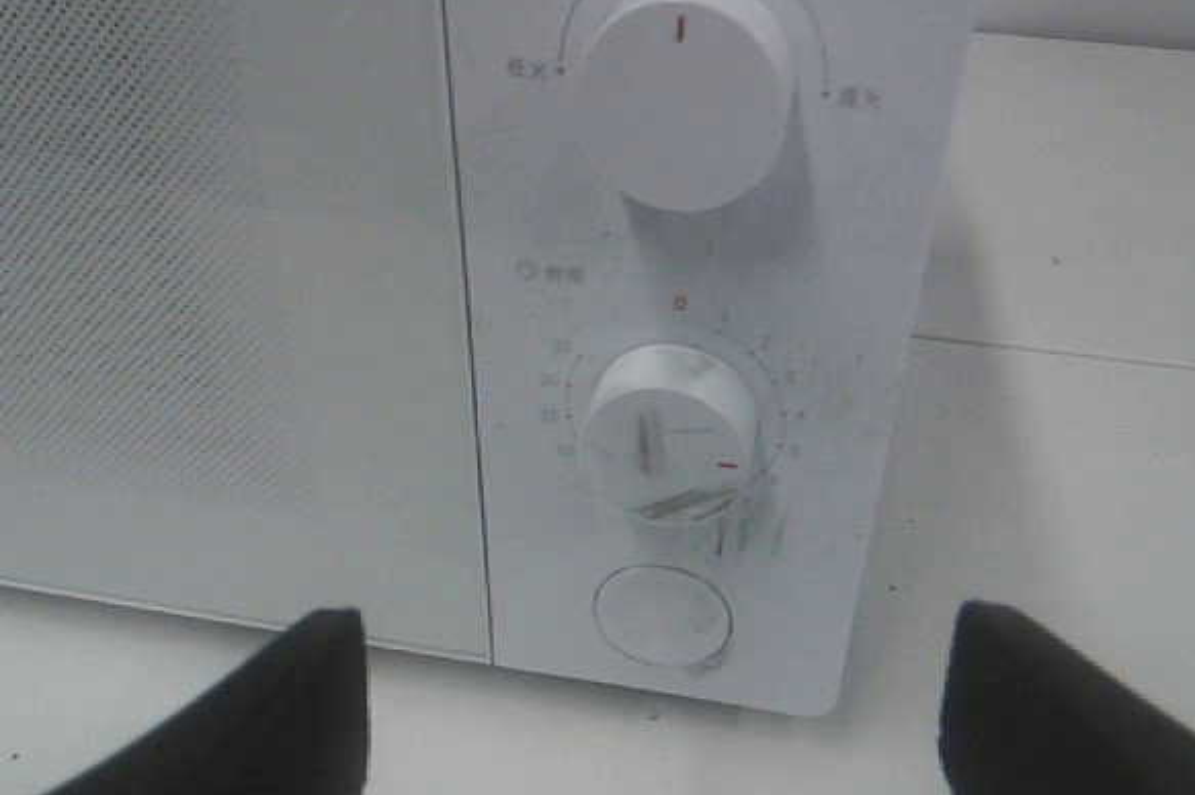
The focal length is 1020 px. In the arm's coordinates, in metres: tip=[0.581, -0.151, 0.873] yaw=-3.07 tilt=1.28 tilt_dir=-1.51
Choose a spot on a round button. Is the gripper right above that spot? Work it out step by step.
Round button: at (663, 619)
Spot straight below the gripper: below the picture
Offset right in the picture ~ 0.011 m
Offset up in the picture ~ 0.097 m
Picture right, in the arm's axes = (cos(yaw), sin(yaw)) = (cos(-3.07), sin(-3.07)) = (-0.997, -0.072)
Picture up, in the arm's axes = (-sin(yaw), cos(yaw)) = (0.072, -0.997)
Move = offset right * picture right + offset up * picture up = 0.011 * (-0.997, -0.072) + 0.097 * (0.072, -0.997) = (-0.004, -0.098) m
Goal = tip + move = (0.581, -0.151) + (-0.004, -0.098) = (0.577, -0.249) m
Distance to move = sqrt((-0.004)**2 + (-0.098)**2) = 0.098 m
Lined up (within 0.02 m)? 0.098 >= 0.02, so no
